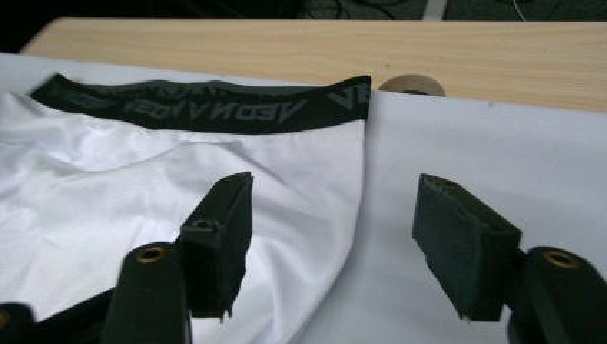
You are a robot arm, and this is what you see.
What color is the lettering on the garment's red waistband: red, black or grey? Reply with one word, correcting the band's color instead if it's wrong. Black
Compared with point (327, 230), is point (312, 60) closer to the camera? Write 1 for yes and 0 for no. 0
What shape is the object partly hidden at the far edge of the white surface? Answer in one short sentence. It looks round, like a disc or a roll.
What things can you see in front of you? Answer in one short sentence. I can see a white garment with a black waistband, a white sheet, a wooden tabletop, a round object, some cables and my black gripper fingers.
